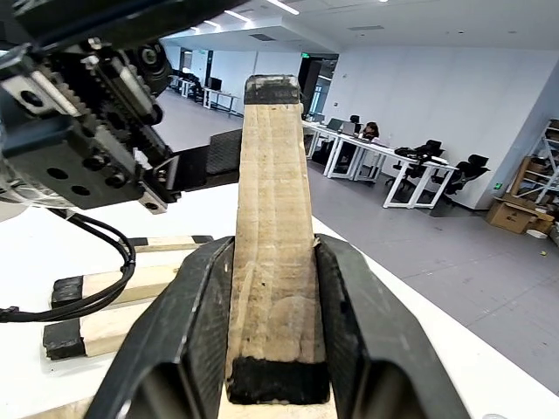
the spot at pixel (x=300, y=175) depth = 11.3 centimeters.
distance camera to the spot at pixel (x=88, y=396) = 20.4 centimeters.
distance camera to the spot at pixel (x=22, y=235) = 35.4 centimeters.
